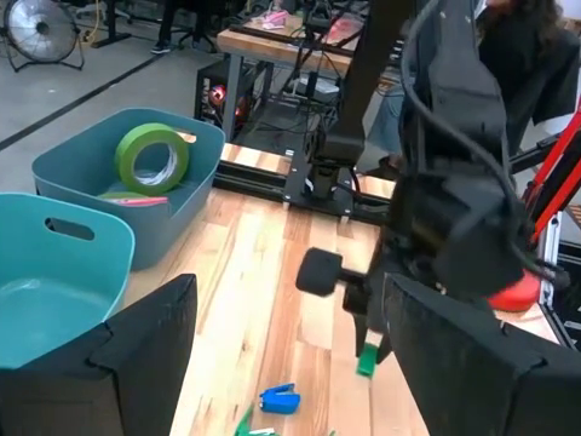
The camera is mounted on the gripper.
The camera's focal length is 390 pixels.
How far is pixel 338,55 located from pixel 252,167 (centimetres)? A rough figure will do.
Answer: Straight line: 121 centimetres.
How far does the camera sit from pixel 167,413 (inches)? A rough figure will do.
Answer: Estimated at 3 inches.
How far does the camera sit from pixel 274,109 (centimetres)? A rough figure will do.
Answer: Approximately 282 centimetres.
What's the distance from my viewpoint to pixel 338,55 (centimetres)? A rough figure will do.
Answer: It's 177 centimetres away.
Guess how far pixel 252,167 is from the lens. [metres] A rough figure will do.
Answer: That's 0.76 metres.
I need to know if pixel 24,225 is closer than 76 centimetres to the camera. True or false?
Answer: true
